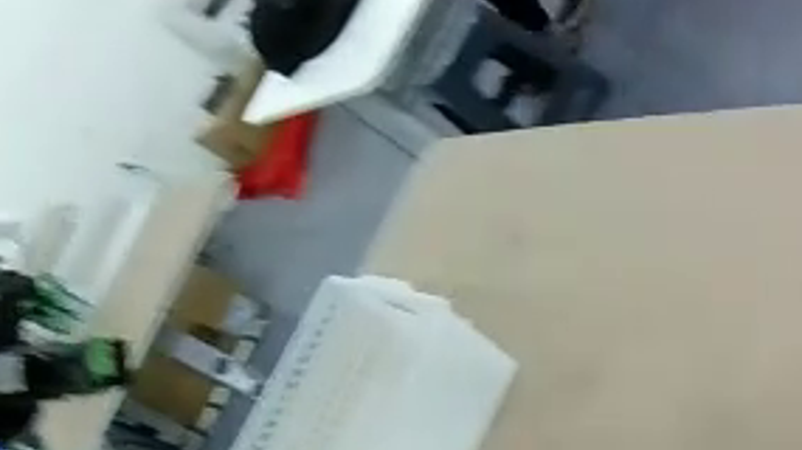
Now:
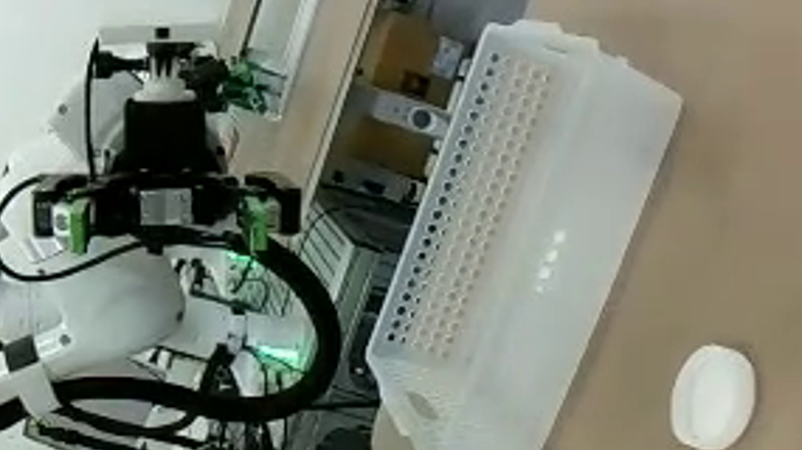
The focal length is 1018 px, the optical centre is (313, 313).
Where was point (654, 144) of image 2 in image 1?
[484, 402]
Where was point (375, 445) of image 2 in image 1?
out of view
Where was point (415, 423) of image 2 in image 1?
out of view
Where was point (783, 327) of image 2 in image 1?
out of view
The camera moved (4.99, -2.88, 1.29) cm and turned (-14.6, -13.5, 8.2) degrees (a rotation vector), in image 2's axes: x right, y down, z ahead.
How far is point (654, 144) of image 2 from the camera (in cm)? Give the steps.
Match in image 1: (484, 402)
Lens distortion: too large to triangulate
Estimated depth ≈ 60.2 cm
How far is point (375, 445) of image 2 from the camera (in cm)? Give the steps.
Match in image 1: out of view, so can't triangulate
Estimated depth ≈ 99.7 cm
